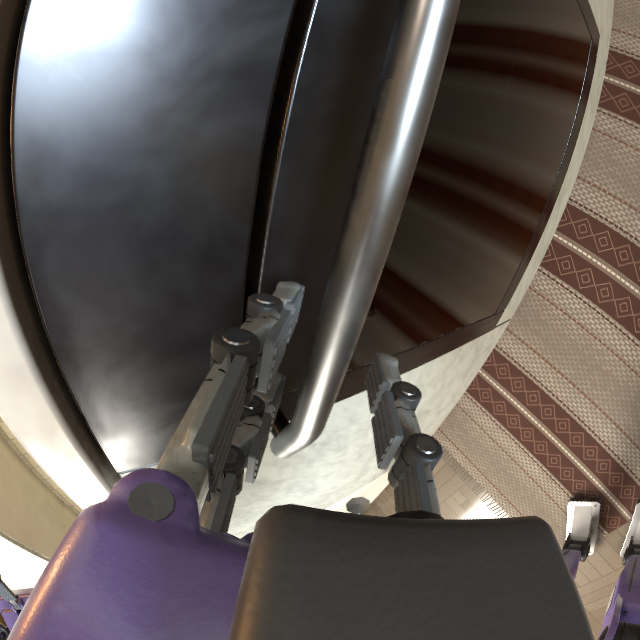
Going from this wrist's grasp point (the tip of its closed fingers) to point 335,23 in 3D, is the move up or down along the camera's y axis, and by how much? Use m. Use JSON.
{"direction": "up", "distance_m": 0.164}

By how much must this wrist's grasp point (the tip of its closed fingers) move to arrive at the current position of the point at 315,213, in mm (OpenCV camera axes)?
(-7, -86, 9)

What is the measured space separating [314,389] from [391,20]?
0.204 m

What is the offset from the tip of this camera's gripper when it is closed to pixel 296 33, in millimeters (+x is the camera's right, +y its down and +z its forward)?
(-15, -159, -52)

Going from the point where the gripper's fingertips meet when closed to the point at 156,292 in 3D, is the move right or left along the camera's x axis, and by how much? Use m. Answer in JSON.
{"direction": "left", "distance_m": 0.084}

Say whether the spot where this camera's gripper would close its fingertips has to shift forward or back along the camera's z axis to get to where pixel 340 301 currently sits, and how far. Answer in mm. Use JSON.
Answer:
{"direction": "back", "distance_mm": 19}

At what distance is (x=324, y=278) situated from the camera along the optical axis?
0.194 metres

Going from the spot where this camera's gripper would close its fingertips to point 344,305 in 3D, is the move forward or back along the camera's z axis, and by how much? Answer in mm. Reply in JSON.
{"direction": "back", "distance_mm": 19}

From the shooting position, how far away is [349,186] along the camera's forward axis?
16.1cm

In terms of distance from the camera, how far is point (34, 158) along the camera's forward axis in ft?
0.227

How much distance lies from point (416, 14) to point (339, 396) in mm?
298

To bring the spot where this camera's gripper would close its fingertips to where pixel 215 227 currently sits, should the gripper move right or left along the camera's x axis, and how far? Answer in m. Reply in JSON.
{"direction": "left", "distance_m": 0.053}

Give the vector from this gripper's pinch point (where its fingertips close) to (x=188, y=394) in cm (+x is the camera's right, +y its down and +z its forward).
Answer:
(-9.1, 2.0, 3.6)

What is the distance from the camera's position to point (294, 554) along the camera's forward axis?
18 mm

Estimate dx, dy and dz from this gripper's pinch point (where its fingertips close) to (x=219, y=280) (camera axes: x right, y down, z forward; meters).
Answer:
(-0.056, -0.049, 0.002)

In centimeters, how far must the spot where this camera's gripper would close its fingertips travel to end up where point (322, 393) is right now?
1.7

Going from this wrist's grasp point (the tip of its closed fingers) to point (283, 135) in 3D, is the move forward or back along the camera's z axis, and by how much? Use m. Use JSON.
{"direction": "back", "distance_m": 0.028}

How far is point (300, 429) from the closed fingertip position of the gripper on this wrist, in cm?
5.6

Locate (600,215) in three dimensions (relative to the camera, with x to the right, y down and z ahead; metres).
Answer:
(0.600, -0.224, 0.447)

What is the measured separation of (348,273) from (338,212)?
6.1 centimetres
